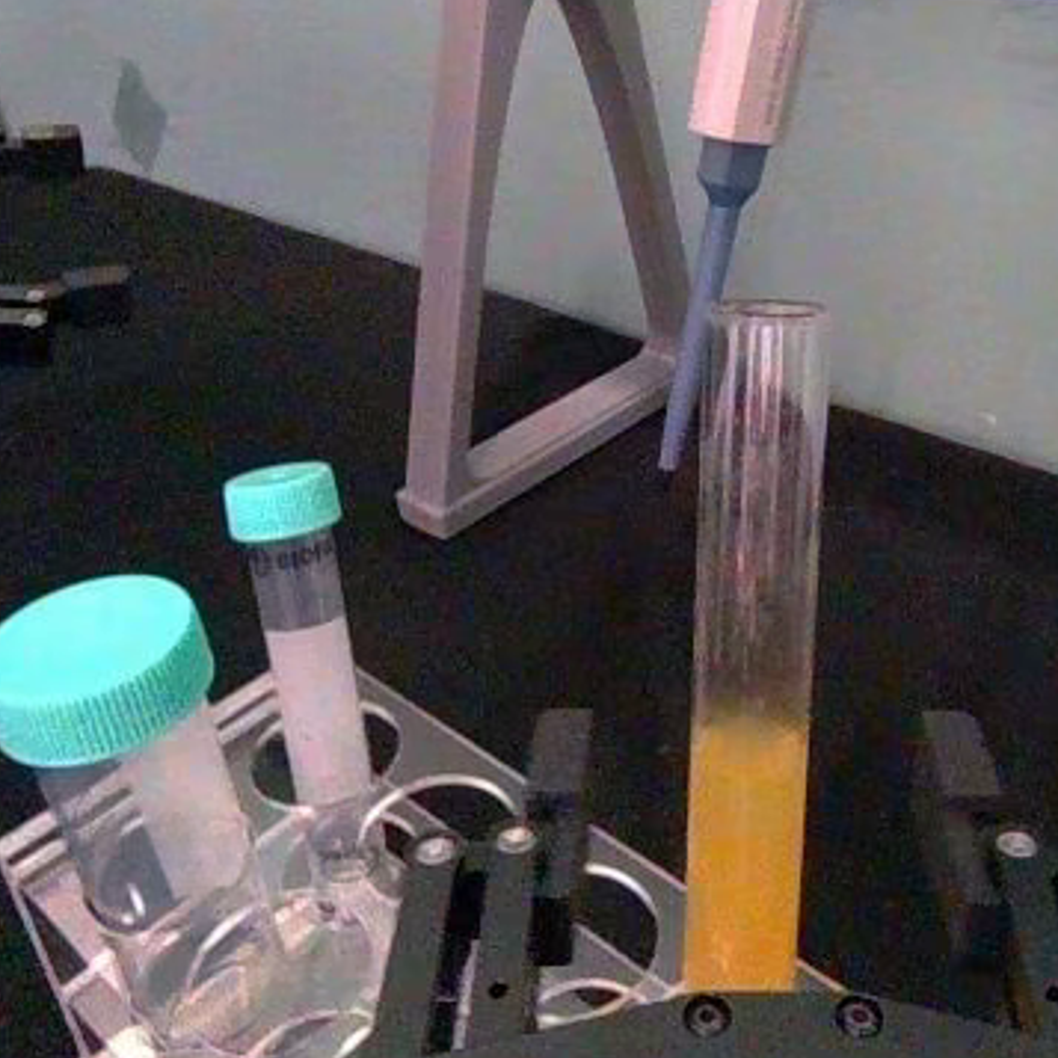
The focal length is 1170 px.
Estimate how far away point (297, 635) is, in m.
0.23
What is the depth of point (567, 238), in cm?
59.7
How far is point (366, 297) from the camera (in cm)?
63.4
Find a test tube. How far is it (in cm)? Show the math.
Pixel: (766, 383)
Edges: (693, 643), (812, 649)
Apparent span = √((812 − 693)² + (649 − 643)²) = 119 px
True span ≈ 1.7 cm
Depth = focal length × true span ÷ apparent span = 1170 × 1.7 ÷ 119 = 16.7 cm
